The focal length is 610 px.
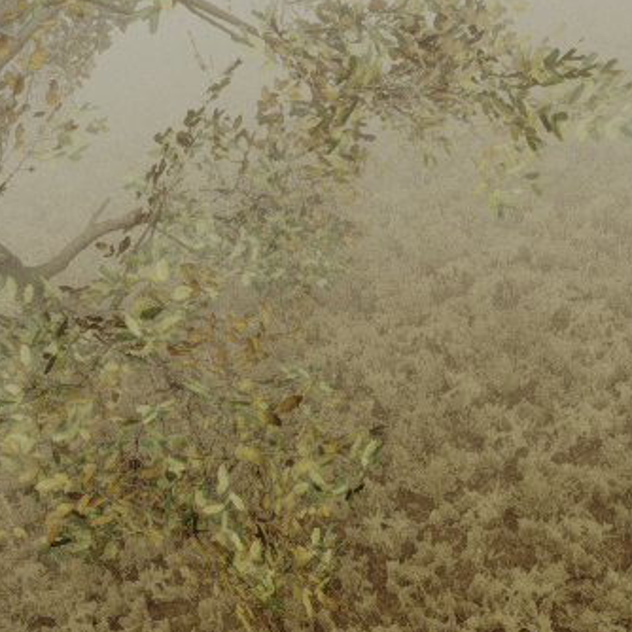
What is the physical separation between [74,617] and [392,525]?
360 cm

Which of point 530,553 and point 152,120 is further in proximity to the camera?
point 152,120

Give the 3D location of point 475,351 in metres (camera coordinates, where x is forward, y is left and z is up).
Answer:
(9.25, -2.24, -0.51)

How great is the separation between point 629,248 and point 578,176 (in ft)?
5.42

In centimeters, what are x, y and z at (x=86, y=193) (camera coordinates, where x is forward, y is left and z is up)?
(1592, 640, 337)

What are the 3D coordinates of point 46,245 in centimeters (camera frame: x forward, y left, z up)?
(1334, 633, 166)

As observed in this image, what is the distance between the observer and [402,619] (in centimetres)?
646

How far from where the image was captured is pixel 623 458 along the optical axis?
24.0 ft

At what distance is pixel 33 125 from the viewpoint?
17964 mm

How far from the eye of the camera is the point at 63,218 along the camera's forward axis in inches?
555

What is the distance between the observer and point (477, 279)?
401 inches

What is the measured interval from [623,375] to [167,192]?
21.5 feet

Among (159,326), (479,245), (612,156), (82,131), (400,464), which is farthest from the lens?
(82,131)

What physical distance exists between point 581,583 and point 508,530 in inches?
31.4

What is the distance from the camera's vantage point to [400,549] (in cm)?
690

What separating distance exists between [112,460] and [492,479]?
5.15m

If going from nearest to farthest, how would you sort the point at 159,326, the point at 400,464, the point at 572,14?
1. the point at 159,326
2. the point at 400,464
3. the point at 572,14

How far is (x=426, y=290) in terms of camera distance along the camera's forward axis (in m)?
10.1

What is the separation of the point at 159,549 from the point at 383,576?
2618 millimetres

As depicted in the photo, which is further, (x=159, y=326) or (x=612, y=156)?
(x=612, y=156)

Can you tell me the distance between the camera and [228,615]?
6.61 m

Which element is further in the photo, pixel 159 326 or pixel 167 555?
pixel 167 555

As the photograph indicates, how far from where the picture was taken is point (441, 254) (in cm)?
1081
